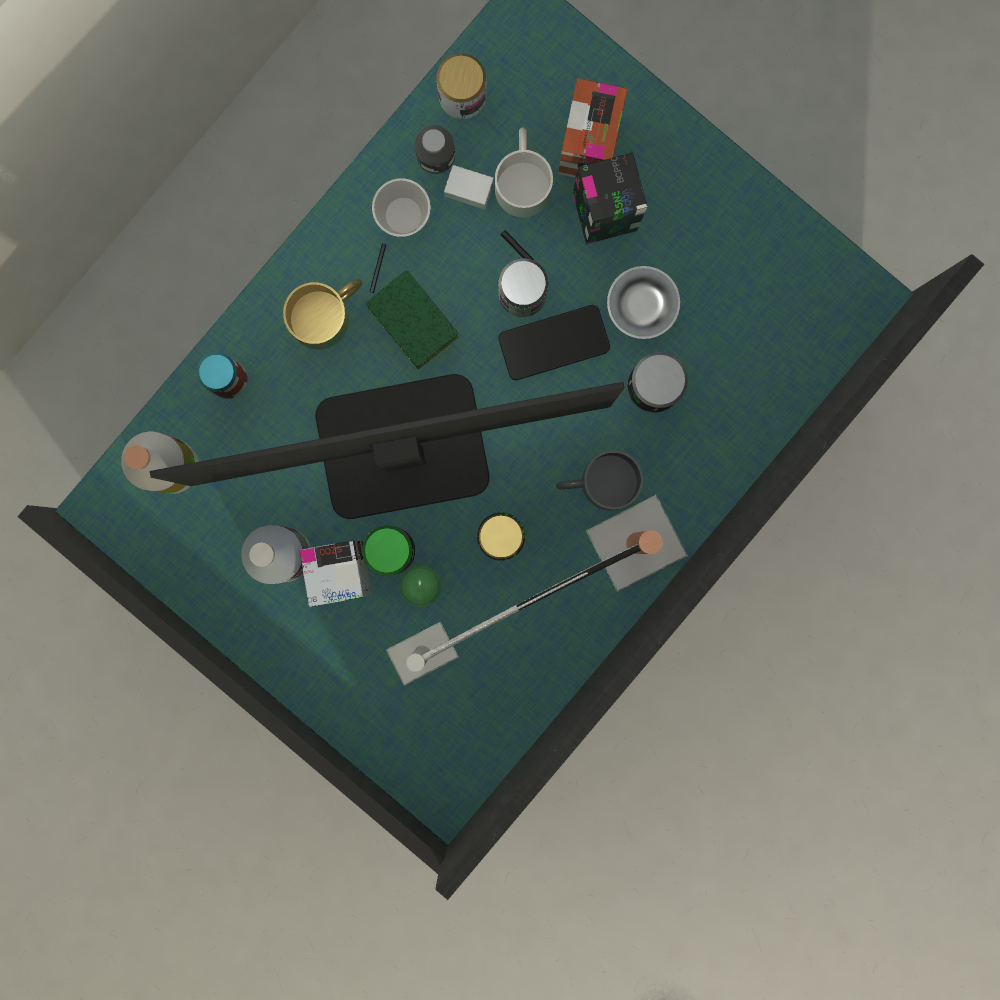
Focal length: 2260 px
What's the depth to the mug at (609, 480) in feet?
10.2 feet
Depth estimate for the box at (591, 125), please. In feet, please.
9.6 feet
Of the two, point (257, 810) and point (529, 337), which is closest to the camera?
Point (529, 337)
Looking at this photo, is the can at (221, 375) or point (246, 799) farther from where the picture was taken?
Point (246, 799)
